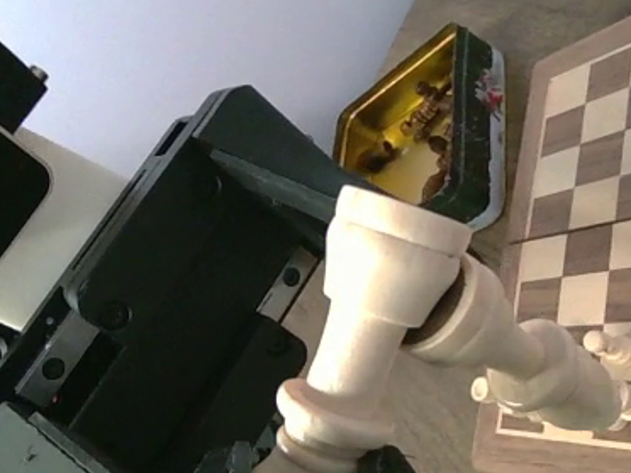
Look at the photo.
farther one between the spot at pixel x=282, y=197 and the spot at pixel x=426, y=177:
spot at pixel x=426, y=177
depth reading for the spot at pixel x=175, y=463 (cm):
17.5
the spot at pixel x=199, y=136 range from camera (cm):
16.3
the spot at pixel x=426, y=177 / the spot at pixel x=282, y=197 distance (cm):
44.7
more remote of the spot at pixel x=392, y=190 and the spot at pixel x=346, y=241:
spot at pixel x=392, y=190
